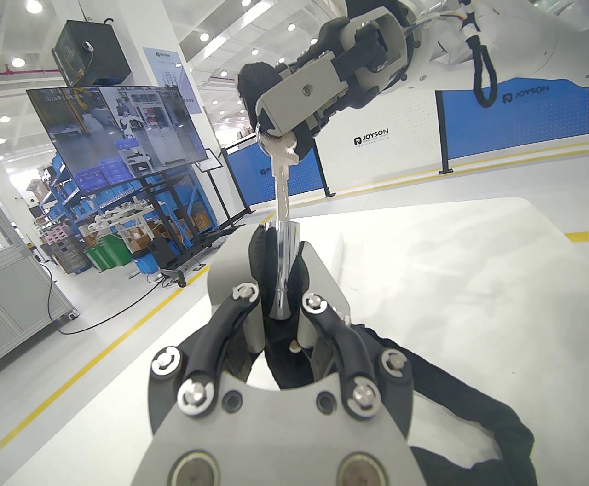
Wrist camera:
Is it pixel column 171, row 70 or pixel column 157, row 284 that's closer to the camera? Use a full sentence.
Pixel column 171, row 70 and pixel column 157, row 284 differ in depth, and the closer of them is pixel column 157, row 284.

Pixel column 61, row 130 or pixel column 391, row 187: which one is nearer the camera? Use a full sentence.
In the comparison between pixel column 61, row 130 and pixel column 391, row 187, the closer to the camera is pixel column 61, row 130.

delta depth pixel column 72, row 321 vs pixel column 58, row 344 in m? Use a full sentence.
Relative to pixel column 58, row 344, pixel column 72, row 321 is further back by 0.42 metres.

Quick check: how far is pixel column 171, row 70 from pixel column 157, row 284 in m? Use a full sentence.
A string stretched from pixel column 171, row 70 to pixel column 157, row 284 would measure 2.96 metres.

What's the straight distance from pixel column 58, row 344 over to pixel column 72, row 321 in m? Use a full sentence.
distance from pixel column 58, row 344 to pixel column 72, row 321 is roughly 0.51 metres

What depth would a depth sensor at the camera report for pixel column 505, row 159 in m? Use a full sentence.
The camera's distance to pixel column 505, row 159 comes out to 2.15 metres.

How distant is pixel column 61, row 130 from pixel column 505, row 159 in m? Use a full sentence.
A string stretched from pixel column 505, row 159 to pixel column 61, row 130 would measure 4.06 metres.

